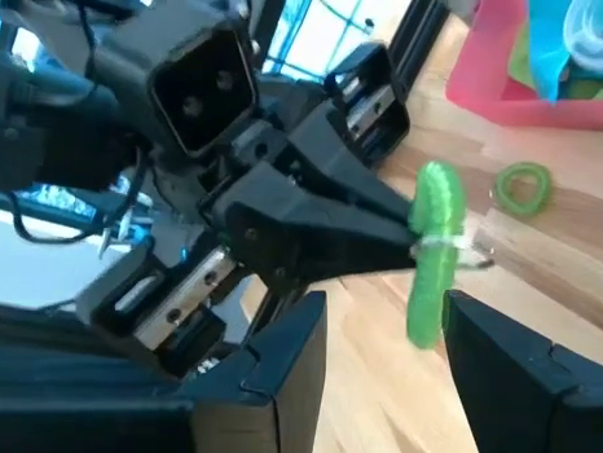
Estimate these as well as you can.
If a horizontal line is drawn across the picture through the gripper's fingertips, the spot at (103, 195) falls above it.
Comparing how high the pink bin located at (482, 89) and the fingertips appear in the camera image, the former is higher.
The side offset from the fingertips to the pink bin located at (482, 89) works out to 12cm to the right.
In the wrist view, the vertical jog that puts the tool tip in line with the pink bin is 4cm up.
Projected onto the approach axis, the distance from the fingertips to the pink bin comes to 35cm.
